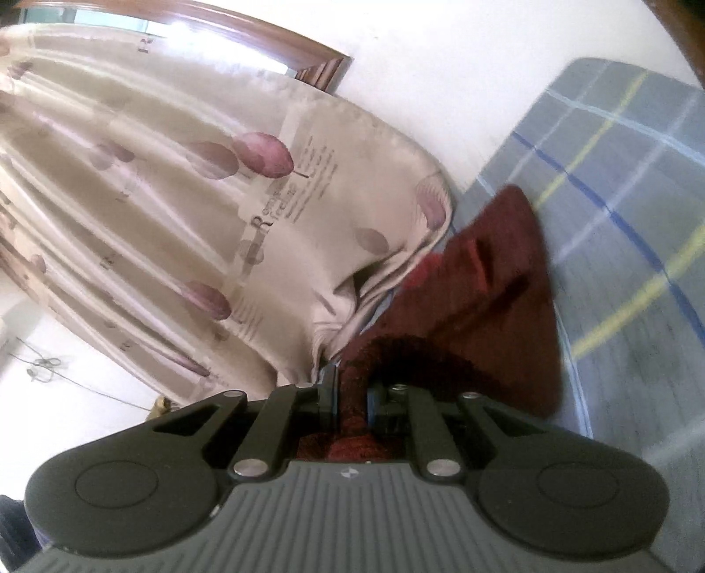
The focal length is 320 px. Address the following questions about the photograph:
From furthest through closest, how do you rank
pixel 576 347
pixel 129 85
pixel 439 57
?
pixel 129 85, pixel 439 57, pixel 576 347

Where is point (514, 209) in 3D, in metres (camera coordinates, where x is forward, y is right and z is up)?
(0.333, 0.190, 0.099)

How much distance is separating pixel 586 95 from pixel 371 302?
60.3 centimetres

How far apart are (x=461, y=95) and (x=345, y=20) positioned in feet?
0.770

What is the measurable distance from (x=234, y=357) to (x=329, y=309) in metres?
0.353

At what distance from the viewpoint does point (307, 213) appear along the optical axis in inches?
24.56

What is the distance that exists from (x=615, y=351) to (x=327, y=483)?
23.3 centimetres

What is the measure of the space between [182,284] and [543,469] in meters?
0.828

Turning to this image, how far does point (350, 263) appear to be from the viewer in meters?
0.674

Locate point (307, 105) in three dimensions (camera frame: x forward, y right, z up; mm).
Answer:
(520, -71, 341)

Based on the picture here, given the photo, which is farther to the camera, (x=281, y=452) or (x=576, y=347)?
(x=576, y=347)

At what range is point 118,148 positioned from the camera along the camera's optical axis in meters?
0.645

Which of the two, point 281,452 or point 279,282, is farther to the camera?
point 279,282

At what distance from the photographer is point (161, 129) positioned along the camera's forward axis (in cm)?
54.4

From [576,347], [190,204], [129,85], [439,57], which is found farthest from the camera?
[190,204]

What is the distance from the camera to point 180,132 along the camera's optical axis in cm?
55.3

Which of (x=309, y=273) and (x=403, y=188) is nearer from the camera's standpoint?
(x=403, y=188)

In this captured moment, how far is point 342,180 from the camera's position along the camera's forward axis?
0.617 m

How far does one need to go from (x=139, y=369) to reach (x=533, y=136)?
155.5cm

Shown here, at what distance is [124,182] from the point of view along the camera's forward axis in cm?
71.1

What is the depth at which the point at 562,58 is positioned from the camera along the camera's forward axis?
0.349 m

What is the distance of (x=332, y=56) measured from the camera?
45.1 centimetres

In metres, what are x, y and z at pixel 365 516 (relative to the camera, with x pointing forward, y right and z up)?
(0.045, 0.003, -0.036)
